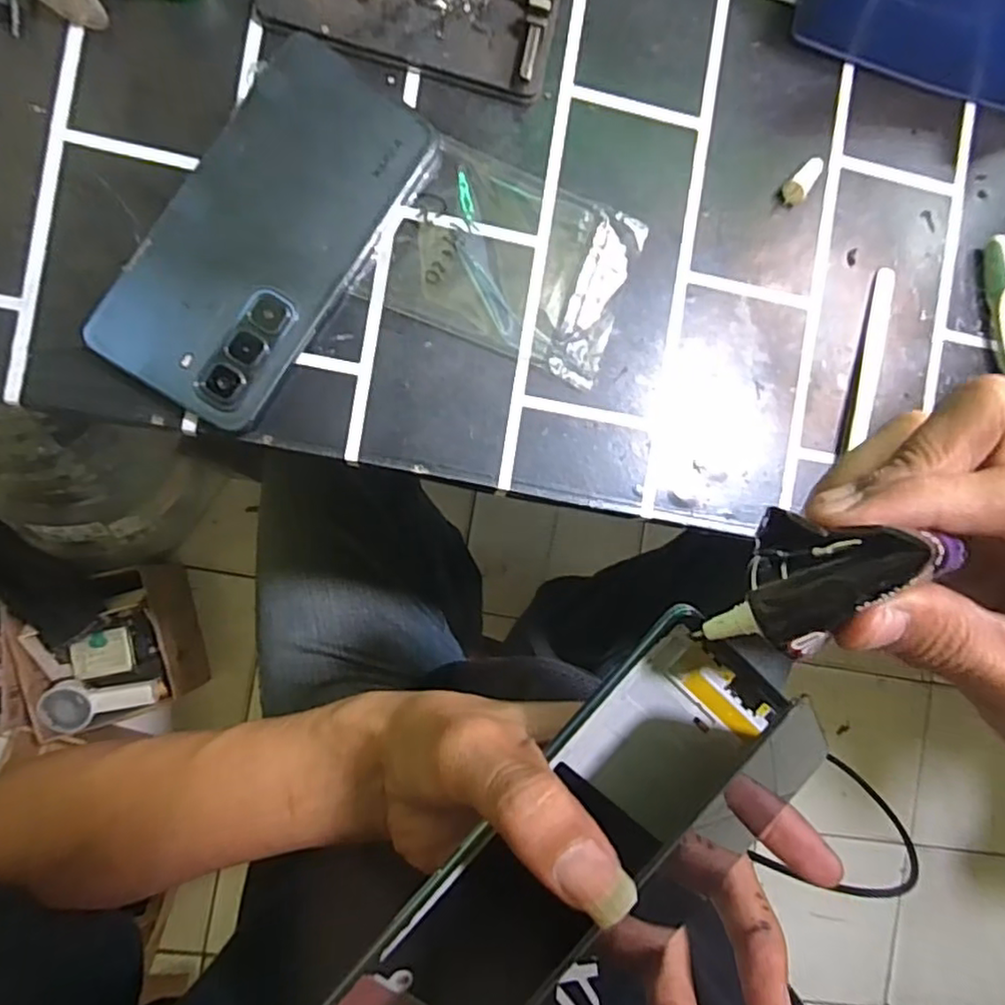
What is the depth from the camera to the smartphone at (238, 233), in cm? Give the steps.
Edges: (373, 83), (158, 393)
True span across the view ≈ 16.5 cm
Span in pixels = √((373 − 158)² + (393 − 83)²) = 377 px
Focal length ≈ 650 px
Depth = focal length × true span / span in pixels = 650 × 16.5 / 377 = 28.4 cm
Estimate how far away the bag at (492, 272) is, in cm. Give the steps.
Edges: (394, 237), (615, 331)
True span across the view ≈ 11.2 cm
Span in pixels = √((615 − 394)² + (331 − 237)²) = 240 px
Depth = focal length × true span / span in pixels = 650 × 11.2 / 240 = 30.3 cm
